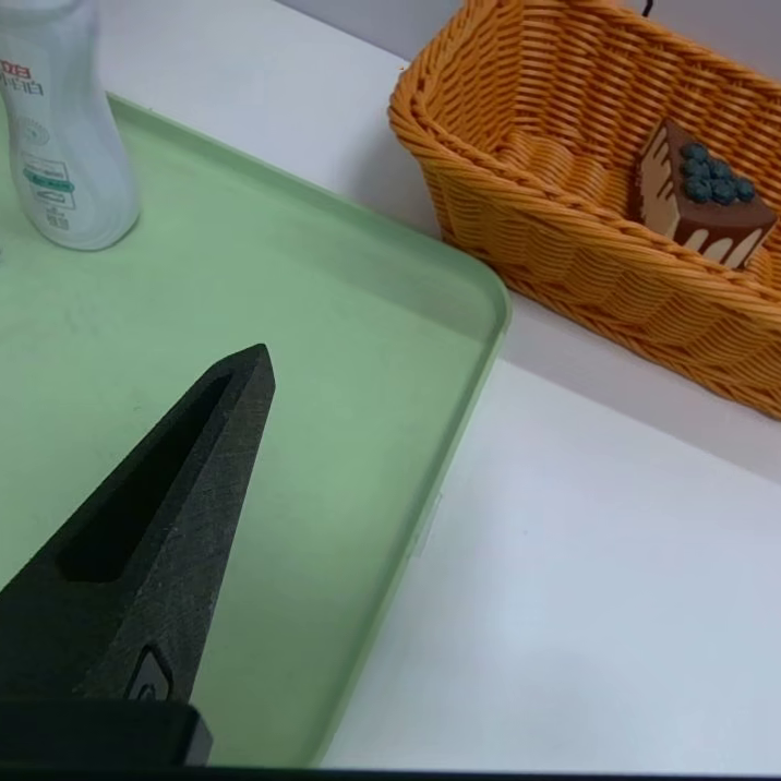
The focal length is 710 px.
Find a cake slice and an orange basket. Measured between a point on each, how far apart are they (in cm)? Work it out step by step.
Cake slice: pixel (694, 200), depth ≈ 36.6 cm
Orange basket: pixel (533, 96), depth ≈ 43.4 cm
Difference in the image plane ≈ 11.4 cm
Depth difference = 43.4 - 36.6 = 6.8 cm
Straight-line distance = √(difference in the image plane² + depth difference²) = √(11.4² + 6.8²) = 13.3 cm
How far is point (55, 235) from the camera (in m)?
0.306
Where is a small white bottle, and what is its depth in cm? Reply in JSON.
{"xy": [73, 178], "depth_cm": 28.2}
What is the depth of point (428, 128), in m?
0.296
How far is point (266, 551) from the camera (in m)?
0.263
